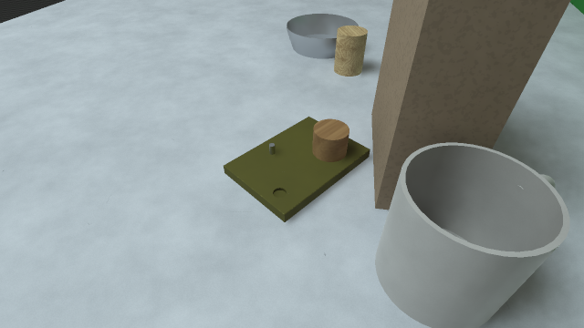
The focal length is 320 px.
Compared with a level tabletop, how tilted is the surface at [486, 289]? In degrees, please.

90 deg

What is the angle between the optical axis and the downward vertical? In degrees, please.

48 deg

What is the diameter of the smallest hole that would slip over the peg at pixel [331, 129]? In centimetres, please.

3.5 cm

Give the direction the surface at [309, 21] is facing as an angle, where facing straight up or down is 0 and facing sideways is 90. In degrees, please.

75 deg

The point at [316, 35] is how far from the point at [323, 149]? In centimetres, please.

35.5 cm

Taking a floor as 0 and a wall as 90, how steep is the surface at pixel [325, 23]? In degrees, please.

74 deg

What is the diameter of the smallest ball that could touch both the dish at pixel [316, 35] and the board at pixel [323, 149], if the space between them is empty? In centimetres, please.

17.7 cm

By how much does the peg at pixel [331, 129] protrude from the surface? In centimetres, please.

2.8 cm

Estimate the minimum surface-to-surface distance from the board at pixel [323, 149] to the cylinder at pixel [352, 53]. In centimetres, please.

13.5 cm

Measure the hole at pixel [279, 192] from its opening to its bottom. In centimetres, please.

0.3 cm

